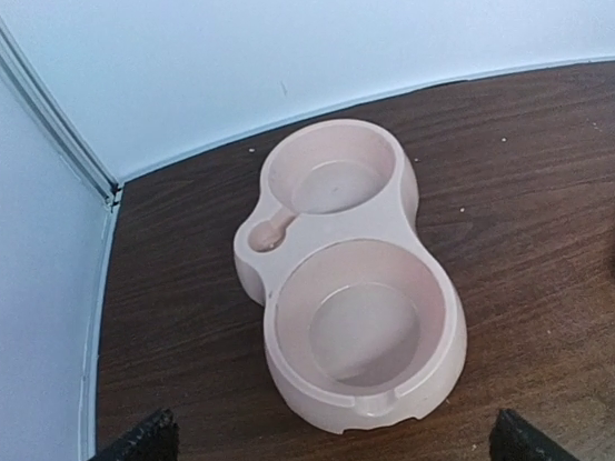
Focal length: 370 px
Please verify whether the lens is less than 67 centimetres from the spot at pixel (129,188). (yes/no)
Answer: yes
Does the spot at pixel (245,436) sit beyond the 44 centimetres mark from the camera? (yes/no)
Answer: no
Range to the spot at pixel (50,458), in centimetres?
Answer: roughly 25.0 centimetres
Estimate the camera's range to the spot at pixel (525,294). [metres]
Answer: roughly 0.276 metres
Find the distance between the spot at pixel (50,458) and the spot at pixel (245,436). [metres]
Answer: roughly 0.200 metres
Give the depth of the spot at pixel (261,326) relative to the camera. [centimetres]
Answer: roughly 32.1 centimetres
